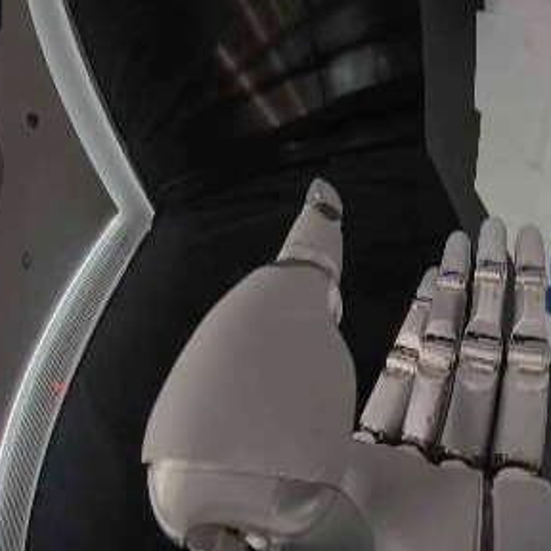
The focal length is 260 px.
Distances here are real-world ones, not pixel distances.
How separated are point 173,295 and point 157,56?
38.79 inches

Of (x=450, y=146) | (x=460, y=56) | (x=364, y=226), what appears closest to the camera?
(x=460, y=56)

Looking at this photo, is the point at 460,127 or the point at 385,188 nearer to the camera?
the point at 460,127

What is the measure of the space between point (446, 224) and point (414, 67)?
57.7 cm

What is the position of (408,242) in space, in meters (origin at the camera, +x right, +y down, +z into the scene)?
(0.455, -0.099, 0.808)

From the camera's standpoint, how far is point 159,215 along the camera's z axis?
1.803 metres

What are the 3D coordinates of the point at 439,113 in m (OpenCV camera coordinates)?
(0.318, -0.277, 0.417)

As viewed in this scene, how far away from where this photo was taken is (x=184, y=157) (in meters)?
1.511

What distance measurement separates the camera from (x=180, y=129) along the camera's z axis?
1396 mm

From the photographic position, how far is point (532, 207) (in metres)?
0.169

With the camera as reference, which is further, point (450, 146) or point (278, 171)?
point (278, 171)

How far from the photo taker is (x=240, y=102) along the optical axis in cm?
121.8

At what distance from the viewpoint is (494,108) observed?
0.675ft

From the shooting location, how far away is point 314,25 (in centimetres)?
89.7

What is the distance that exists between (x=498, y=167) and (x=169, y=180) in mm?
1775

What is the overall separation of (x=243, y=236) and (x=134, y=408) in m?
0.758

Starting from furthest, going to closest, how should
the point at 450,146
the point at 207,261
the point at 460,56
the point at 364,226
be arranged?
the point at 207,261 → the point at 364,226 → the point at 450,146 → the point at 460,56

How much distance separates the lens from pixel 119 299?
1434 millimetres

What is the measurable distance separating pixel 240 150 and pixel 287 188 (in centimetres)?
34.8

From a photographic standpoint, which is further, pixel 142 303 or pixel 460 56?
pixel 142 303

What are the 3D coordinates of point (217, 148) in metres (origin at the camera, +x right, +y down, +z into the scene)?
(-0.349, -0.572, 1.420)

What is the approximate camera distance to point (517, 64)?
13.9 centimetres

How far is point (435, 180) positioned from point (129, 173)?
1.795 meters
